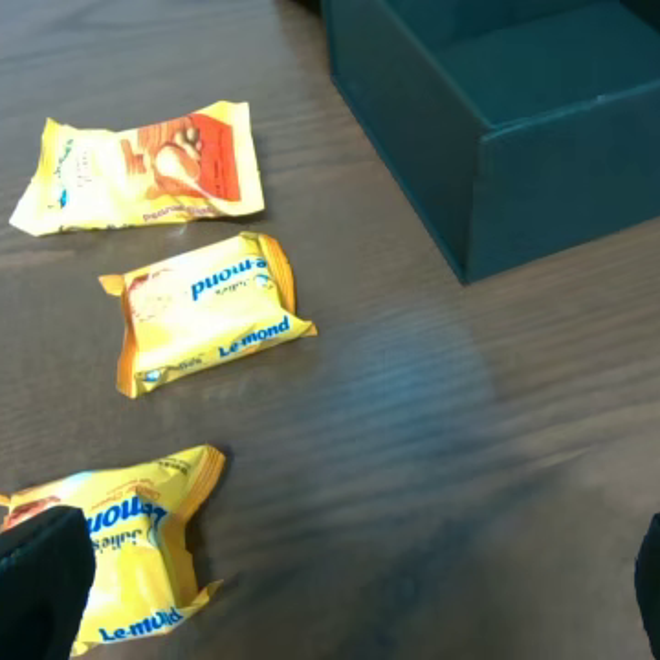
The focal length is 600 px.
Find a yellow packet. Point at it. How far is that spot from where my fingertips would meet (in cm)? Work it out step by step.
Where the fingertips would meet: at (354, 542), depth: about 9.5 cm
Yellow packet: at (165, 173), depth: about 28.0 cm
Forward = object depth - fingertip depth = 28.0 - 9.5 = 18.5 cm
Right of the fingertips: about -9.1 cm
Down from the fingertips: about -10.8 cm
Straight-line distance = sqrt(forward^2 + right^2 + down^2) = sqrt(18.5^2 + (-9.1)^2 + (-10.8)^2) = 23.3 cm
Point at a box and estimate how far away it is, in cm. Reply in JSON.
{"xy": [565, 116], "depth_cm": 20.3}
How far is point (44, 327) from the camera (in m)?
0.267
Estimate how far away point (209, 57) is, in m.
0.392
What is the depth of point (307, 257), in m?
0.279
